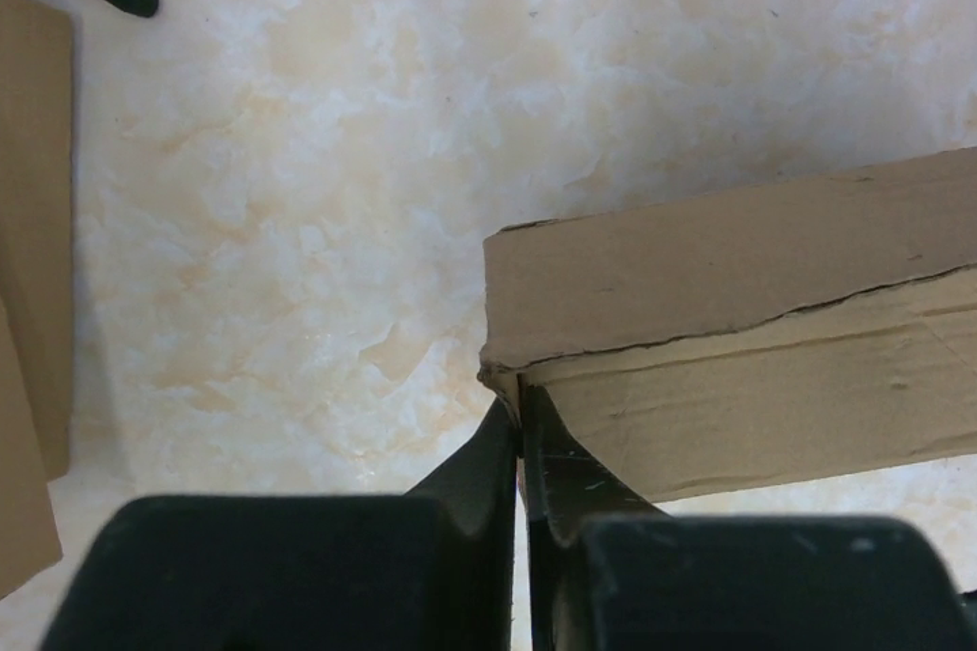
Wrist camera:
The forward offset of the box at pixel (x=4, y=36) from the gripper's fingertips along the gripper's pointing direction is 20 centimeters.
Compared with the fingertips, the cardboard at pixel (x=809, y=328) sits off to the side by 7 centimeters right.
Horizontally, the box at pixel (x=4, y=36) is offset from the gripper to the left.
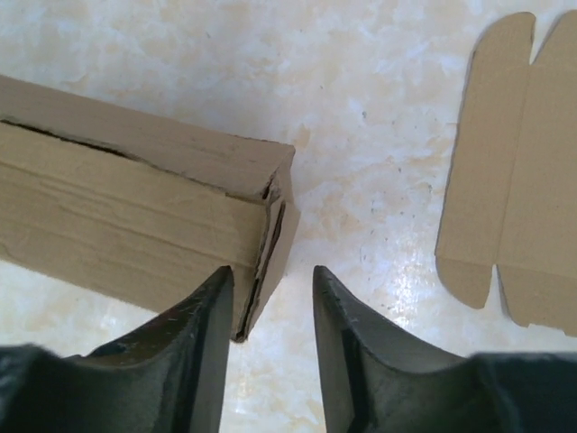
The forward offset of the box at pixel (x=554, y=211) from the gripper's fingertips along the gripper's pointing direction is 13 centimeters.
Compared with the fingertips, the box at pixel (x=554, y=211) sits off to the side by 23 centimeters right.
